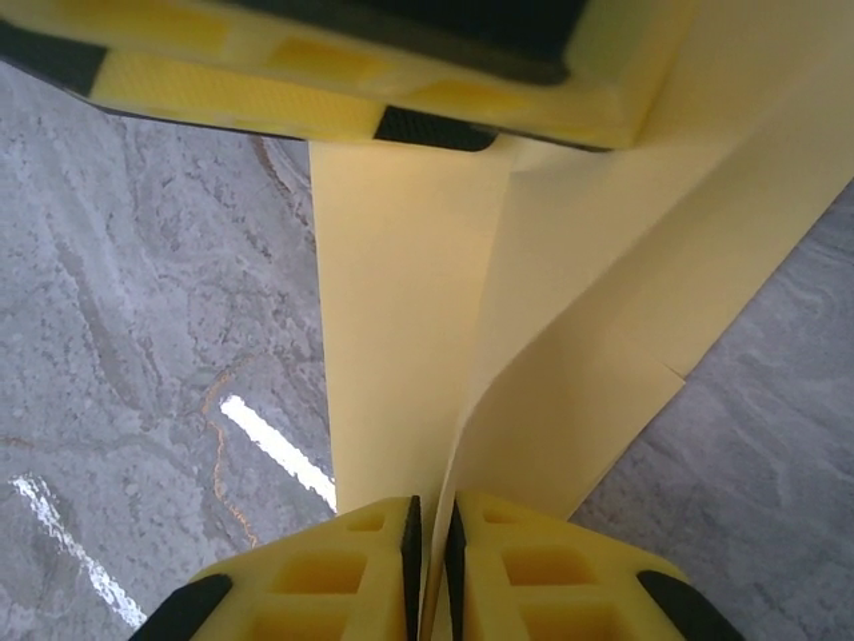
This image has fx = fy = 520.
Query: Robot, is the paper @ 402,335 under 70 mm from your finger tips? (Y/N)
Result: Y
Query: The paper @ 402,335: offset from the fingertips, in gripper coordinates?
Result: left: 6 mm, then up: 26 mm, then forward: 22 mm
